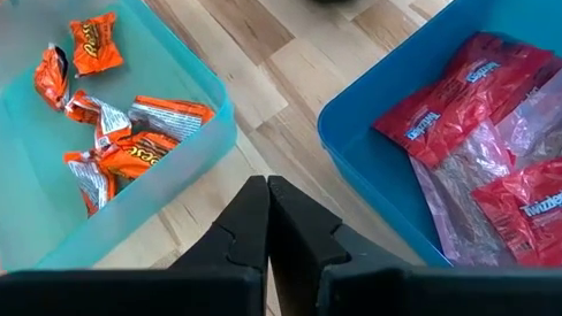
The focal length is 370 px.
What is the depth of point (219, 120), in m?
0.26
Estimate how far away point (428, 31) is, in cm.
23.5
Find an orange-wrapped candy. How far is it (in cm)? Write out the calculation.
Pixel: (98, 58)
Opposite edges: (75, 47), (113, 41)
Apparent size = √((113 - 75)² + (47 - 41)²) = 38 px
Real size ≈ 3.8 cm
Depth = focal length · real size / apparent size = 370 · 3.8 / 38 = 37.0 cm
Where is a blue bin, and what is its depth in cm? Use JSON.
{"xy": [531, 0], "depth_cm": 24.7}
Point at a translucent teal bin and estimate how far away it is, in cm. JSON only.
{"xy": [16, 137], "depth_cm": 36.6}
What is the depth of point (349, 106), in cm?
23.8
